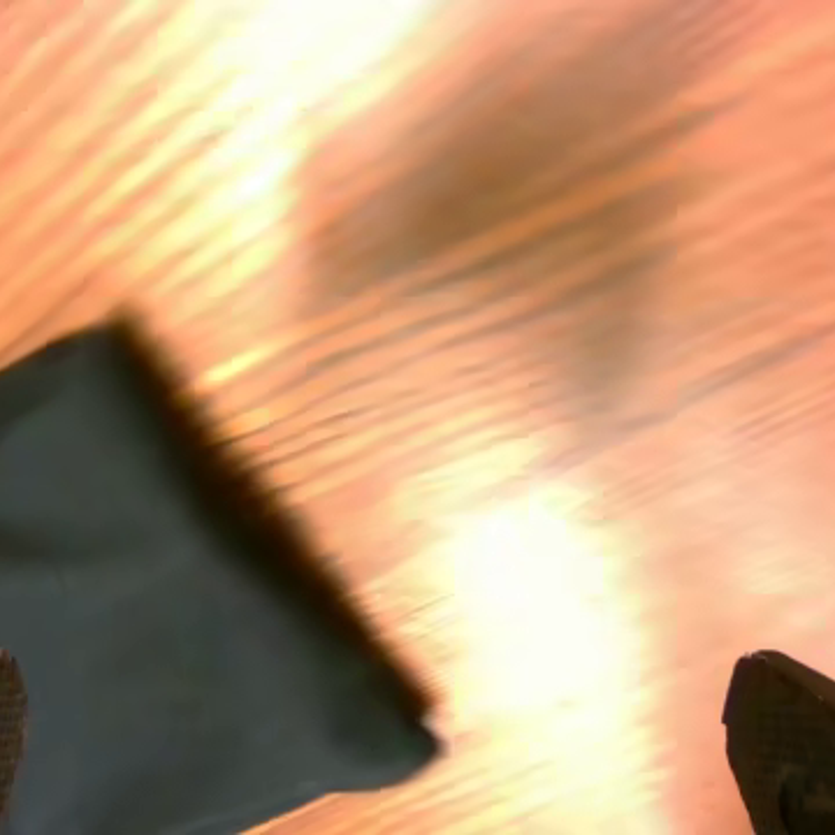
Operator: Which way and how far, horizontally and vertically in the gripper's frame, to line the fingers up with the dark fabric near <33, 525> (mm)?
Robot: 117 left, 69 down
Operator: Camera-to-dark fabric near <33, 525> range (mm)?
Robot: 255
